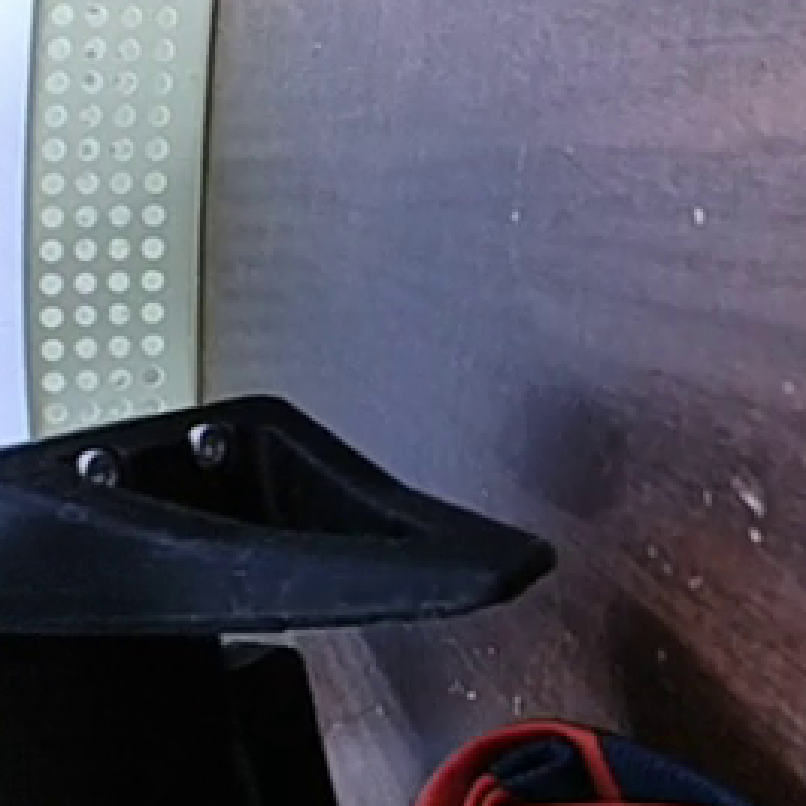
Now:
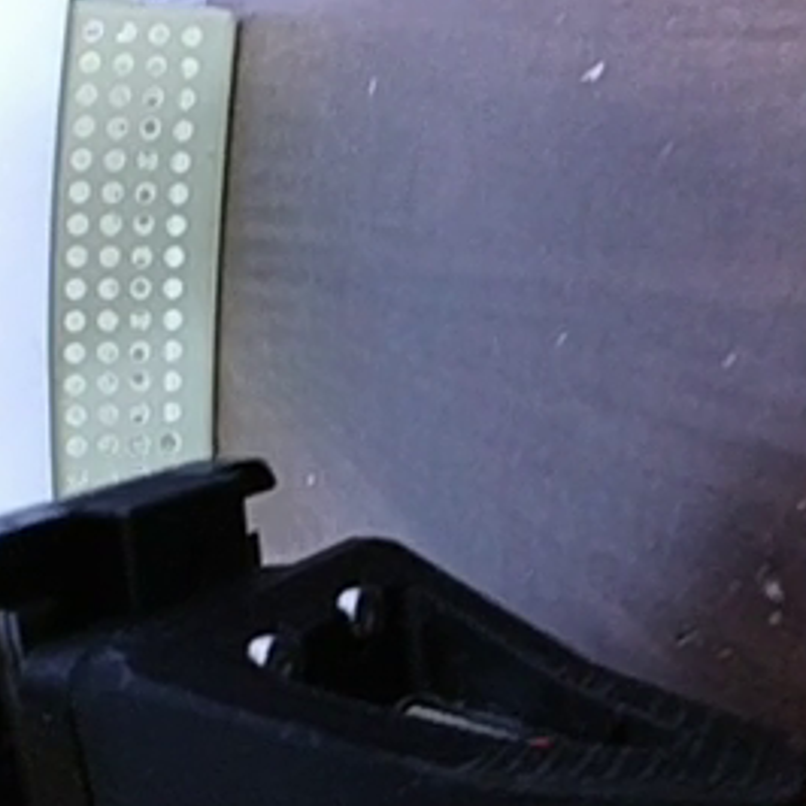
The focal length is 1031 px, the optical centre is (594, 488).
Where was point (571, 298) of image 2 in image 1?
[525, 168]
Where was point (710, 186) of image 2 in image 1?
[676, 11]
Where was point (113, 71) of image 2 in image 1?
out of view
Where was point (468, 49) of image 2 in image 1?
out of view
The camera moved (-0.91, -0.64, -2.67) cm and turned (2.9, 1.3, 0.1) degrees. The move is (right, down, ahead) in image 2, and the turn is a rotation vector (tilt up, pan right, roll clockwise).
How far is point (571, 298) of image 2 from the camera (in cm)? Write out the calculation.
Match in image 1: (525, 168)
Lens distortion: too large to triangulate
Depth ≈ 17.0 cm
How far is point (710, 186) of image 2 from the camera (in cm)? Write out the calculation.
Match in image 1: (676, 11)
Lens distortion: too large to triangulate
Depth ≈ 13.5 cm
